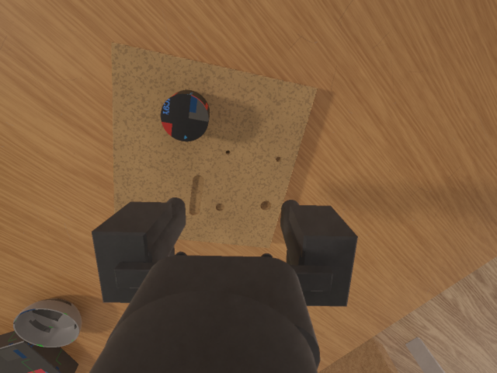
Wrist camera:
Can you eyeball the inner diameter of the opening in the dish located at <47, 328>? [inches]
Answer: 2.6
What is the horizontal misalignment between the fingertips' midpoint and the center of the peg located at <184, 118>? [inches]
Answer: 2.5
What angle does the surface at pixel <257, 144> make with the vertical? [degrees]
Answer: 90
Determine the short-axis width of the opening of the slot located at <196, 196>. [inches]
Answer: 0.4
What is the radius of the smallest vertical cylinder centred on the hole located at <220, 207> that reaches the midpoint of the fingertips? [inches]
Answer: 1.7
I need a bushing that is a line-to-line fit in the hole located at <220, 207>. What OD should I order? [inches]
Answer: 0.3
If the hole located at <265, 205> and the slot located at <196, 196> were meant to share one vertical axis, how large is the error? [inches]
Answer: 2.8
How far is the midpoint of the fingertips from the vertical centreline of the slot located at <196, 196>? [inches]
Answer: 1.7
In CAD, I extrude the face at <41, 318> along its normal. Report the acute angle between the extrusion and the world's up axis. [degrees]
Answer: 1
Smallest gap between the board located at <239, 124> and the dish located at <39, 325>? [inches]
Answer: 4.7
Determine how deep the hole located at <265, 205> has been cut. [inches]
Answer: 0.2
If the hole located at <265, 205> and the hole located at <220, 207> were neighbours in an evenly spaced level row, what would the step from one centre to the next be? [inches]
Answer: 1.9
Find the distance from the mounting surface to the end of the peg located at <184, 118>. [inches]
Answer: 1.1
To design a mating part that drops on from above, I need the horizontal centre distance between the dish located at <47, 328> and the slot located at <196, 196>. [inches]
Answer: 9.5
